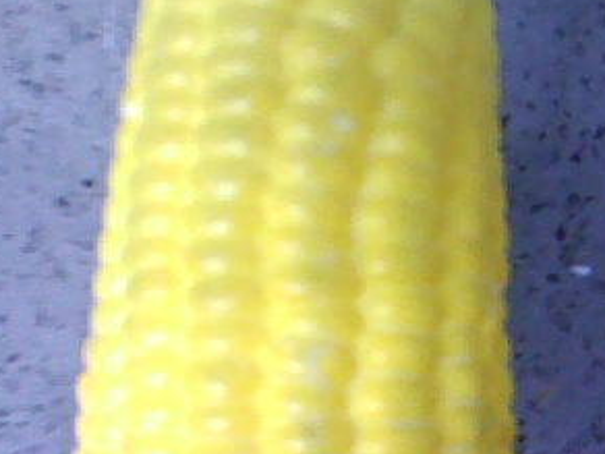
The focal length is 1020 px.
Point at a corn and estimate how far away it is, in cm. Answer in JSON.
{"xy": [295, 426], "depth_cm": 8.9}
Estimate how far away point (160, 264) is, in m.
0.095
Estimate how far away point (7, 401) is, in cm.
20.8
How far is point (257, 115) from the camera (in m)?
0.094
